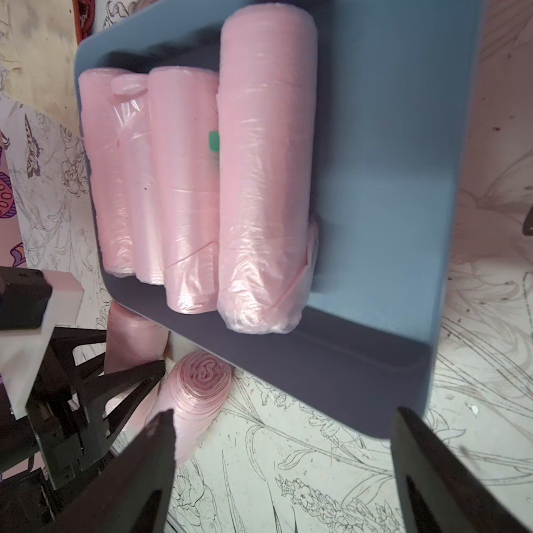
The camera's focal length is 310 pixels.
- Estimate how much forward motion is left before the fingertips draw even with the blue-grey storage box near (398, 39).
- 3.7 in
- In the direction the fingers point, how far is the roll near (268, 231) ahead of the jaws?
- 2.8 in
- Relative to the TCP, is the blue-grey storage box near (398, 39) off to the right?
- yes
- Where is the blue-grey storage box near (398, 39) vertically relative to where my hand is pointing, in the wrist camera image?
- up by 4.2 in
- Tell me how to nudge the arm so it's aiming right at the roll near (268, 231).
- left by 0.3 in; up by 1.3 in
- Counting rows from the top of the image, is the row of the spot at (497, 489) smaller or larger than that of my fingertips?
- larger
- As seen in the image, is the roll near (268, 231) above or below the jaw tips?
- above
